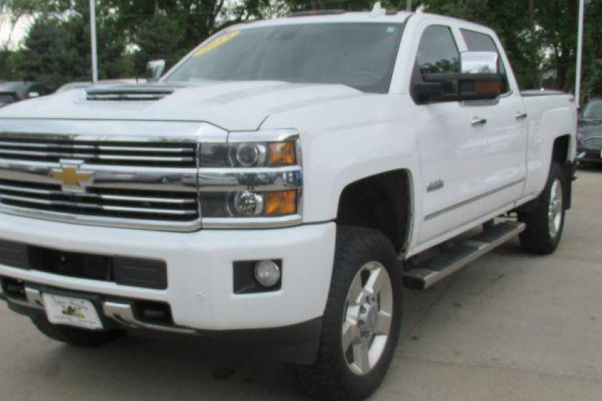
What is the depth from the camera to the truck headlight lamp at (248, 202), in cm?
326.6
